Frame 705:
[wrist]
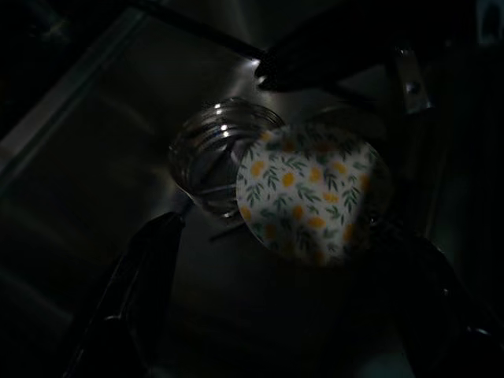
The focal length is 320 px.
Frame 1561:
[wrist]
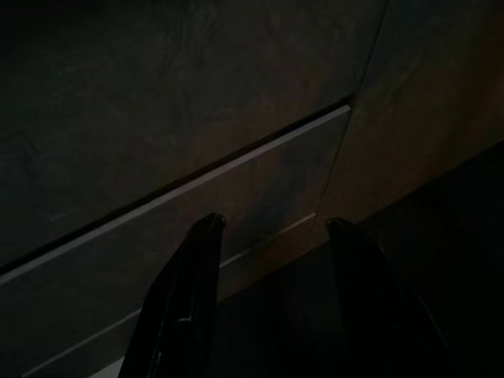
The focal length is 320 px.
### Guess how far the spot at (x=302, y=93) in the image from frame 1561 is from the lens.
0.251 m

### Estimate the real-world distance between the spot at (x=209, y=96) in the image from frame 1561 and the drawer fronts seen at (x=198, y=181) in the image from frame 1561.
0.091 m

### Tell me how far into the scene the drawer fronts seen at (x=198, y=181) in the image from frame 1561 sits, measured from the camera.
0.275 m

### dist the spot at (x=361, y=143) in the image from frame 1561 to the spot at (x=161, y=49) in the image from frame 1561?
0.282 m

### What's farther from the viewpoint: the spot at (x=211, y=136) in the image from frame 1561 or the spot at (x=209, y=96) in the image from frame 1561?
The spot at (x=211, y=136) in the image from frame 1561

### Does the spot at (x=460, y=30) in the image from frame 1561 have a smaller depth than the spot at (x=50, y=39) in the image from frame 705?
Yes

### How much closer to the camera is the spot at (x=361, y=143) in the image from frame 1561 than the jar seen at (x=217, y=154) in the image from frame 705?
0.105 m

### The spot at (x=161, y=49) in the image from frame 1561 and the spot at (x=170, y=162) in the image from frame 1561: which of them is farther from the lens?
The spot at (x=170, y=162) in the image from frame 1561

